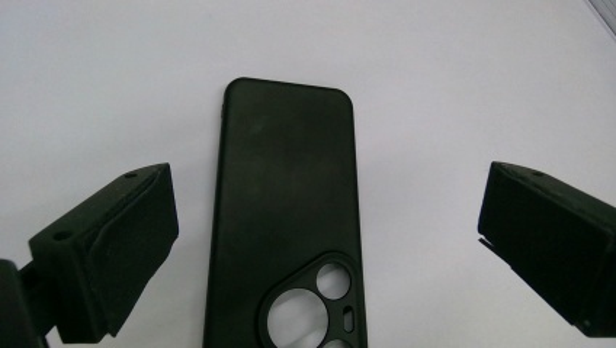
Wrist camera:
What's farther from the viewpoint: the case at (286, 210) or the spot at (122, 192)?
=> case at (286, 210)
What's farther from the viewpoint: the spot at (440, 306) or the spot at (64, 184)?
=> spot at (440, 306)
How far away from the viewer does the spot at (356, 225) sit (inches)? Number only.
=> 6.8
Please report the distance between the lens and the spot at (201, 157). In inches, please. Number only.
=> 6.8
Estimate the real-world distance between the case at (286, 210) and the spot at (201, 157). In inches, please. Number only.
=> 2.2
